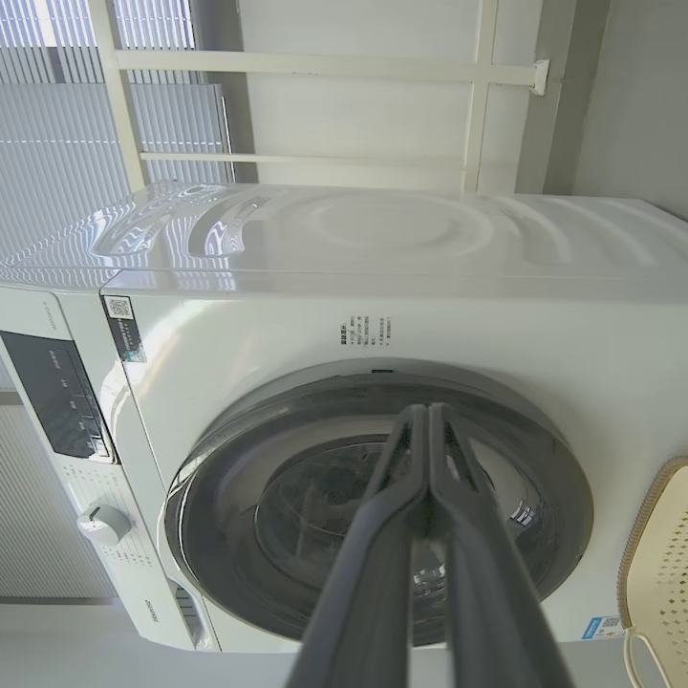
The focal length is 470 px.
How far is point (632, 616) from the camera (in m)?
0.557
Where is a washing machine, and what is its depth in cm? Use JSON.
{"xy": [225, 326], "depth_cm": 39.4}
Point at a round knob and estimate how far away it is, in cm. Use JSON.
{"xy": [105, 526], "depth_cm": 49.7}
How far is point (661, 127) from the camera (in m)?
0.763
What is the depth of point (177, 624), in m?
0.613
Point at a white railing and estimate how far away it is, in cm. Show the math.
Position in the image: (479, 73)
Opposite edges: (109, 96), (487, 96)
Apparent span = 487 − 109 = 378 px
Physical span ≈ 78.4 cm
Depth = focal length × physical span / apparent span = 470 × 78.4 / 378 = 97.5 cm
